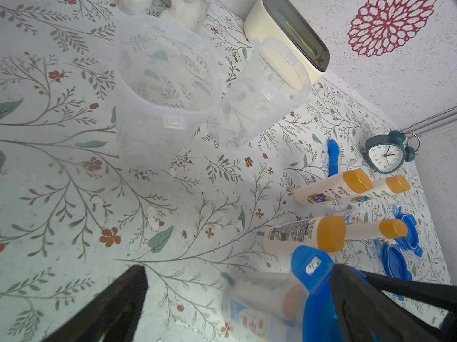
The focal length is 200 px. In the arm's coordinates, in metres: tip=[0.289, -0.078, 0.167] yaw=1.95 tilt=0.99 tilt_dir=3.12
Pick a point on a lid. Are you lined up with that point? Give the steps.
Lid: pixel (358, 181)
Spot straight below the gripper: (169, 263)
Gap right in the image ≈ 0.218 m
Gap up in the image ≈ 0.097 m
Image right, in the arm's axes = (cos(yaw), sin(yaw)) = (cos(1.95), sin(1.95)) = (-0.370, 0.929)
Image up, in the arm's axes = (-sin(yaw), cos(yaw)) = (-0.929, -0.370)
Move = gap right × image right + gap up × image up = 0.218 × (-0.370, 0.929) + 0.097 × (-0.929, -0.370) = (-0.171, 0.167) m
Target = tip + move = (0.289, -0.078) + (-0.171, 0.167) = (0.118, 0.089) m
Distance to move = √((-0.171)² + 0.167²) = 0.239 m
Lined up (within 0.02 m)? 0.239 ≥ 0.02, so no
